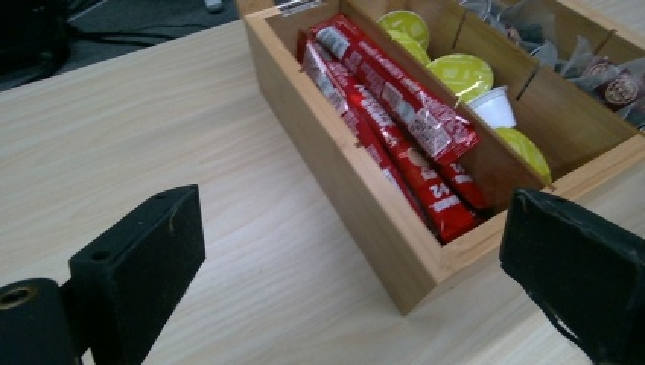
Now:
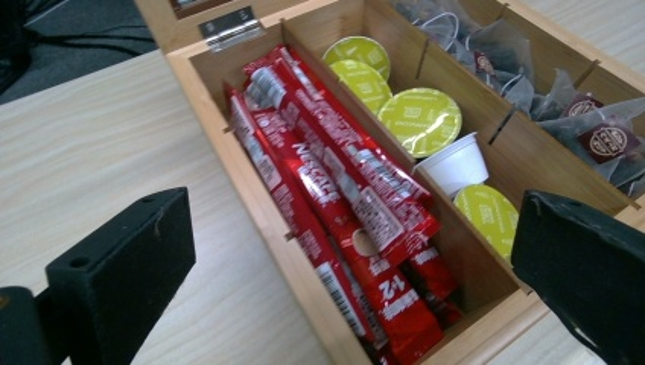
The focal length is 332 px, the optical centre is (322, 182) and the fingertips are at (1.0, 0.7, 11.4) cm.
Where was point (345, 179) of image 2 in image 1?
[402, 106]
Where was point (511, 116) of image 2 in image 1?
[538, 71]
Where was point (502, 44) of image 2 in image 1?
[530, 20]
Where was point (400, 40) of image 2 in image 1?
[440, 14]
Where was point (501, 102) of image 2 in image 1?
[529, 59]
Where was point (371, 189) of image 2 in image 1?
[426, 109]
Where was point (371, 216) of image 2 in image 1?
[425, 130]
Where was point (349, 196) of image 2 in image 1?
[405, 119]
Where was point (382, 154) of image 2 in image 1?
[429, 94]
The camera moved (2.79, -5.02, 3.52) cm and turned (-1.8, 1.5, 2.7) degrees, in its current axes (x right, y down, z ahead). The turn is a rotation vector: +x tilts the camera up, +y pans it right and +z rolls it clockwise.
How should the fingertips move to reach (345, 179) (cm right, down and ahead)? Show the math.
Match in image 1: (402, 106)
Lens distortion: small
Corrected for the turn = (402, 106) rotated by (1.8, -1.5, -2.7) degrees = (390, 92)
Shift in y = 92 - 179 = -87 px
Pixels from centre = 92 - 182 = -90 px
Depth = (focal length * move down - pixels from centre * move ahead) / shift = (332 * (-5.02) - (-90) * 3.52) / (-87) = (-1666.64 - (-316.8)) / (-87) = -1349.84 / (-87) = 15.5 cm
Right of the camera = (x - centre x) * depth / focal length = (345 - 322) * 15.5 / 332 = 1.1 cm
Down from the camera = (y - centre y) * depth / focal length = (179 - 182) * 15.5 / 332 = -0.1 cm
Offset = (right, down, depth) - fingertips = (1.1, -0.1, 15.5) - (1.0, 0.7, 11.4) = (0.1, -0.8, 4.1) cm
Between the fingers? no
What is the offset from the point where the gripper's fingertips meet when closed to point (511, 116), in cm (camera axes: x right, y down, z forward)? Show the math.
Match in image 1: (538, 71)
Lens distortion: small
Corrected for the turn = (538, 71) rotated by (1.8, -1.5, -2.7) degrees = (523, 51)
Shift in y = 51 - 116 = -65 px
Pixels from centre = 51 - 182 = -131 px
Depth = (focal length * move down - pixels from centre * move ahead) / shift = (332 * (-5.02) - (-131) * 3.52) / (-65) = (-1666.64 - (-461.12)) / (-65) = -1205.52 / (-65) = 18.5 cm
Right of the camera ~ 10.6 cm
Down from the camera ~ -3.8 cm
Offset = (right, down, depth) - fingertips = (10.6, -3.8, 18.5) - (1.0, 0.7, 11.4) = (9.6, -4.5, 7.1) cm
Between the fingers? no
